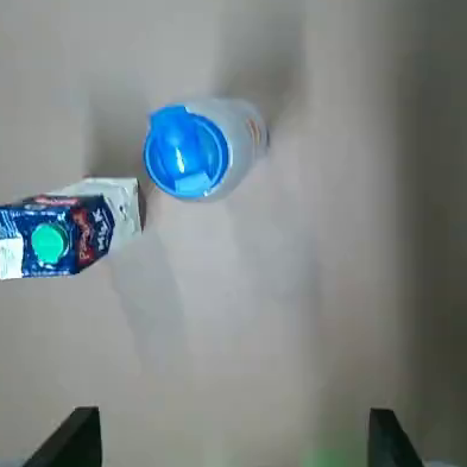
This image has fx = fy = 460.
[INFO] the bottle at pixel (203, 145) offset from fingertips: Left by 37mm, up by 114mm, forward by 190mm
